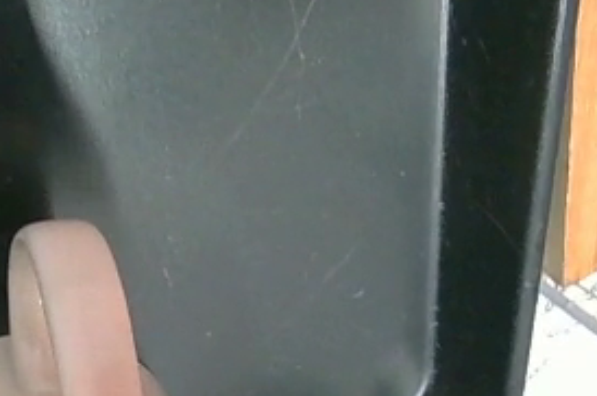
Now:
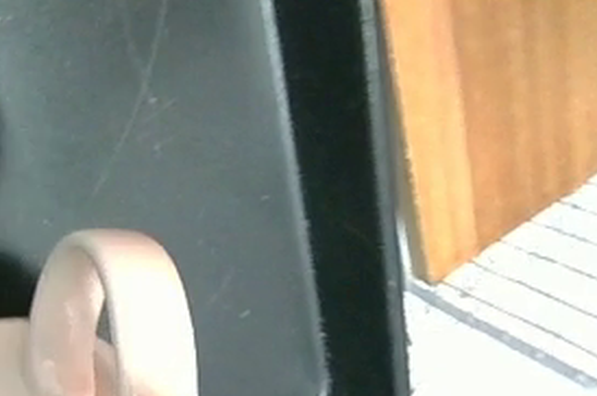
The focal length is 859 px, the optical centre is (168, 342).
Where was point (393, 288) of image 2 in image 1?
[527, 290]
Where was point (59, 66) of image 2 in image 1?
[208, 8]
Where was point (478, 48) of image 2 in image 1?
out of view
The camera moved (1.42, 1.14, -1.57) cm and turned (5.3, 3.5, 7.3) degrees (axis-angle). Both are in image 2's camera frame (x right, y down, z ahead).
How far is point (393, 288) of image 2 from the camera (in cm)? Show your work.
In image 1: (527, 290)
Lens distortion: small
Without the rotation = (527, 290) rotated by (-5.3, -3.5, -7.3) degrees = (462, 329)
Disparity in x = 462 - 393 = 69 px
Pixels from centre = 462 - 168 = 294 px
Depth = (focal length * move right - pixels from centre * move ahead) / disparity = (859 * 1.42 - 294 * (-1.57)) / 69 = (1219.78 - (-461.58)) / 69 = 1681.36 / 69 = 24.4 cm
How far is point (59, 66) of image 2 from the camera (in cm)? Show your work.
In image 1: (208, 8)
Lens distortion: small
Without the rotation = (208, 8) rotated by (-5.3, -3.5, -7.3) degrees = (119, 97)
Disparity in x = 119 - 59 = 60 px
Pixels from centre = 119 - 168 = -49 px
Depth = (focal length * move right - pixels from centre * move ahead) / disparity = (859 * 1.42 - (-49) * (-1.57)) / 60 = (1219.78 - 76.93) / 60 = 1142.85 / 60 = 19.0 cm
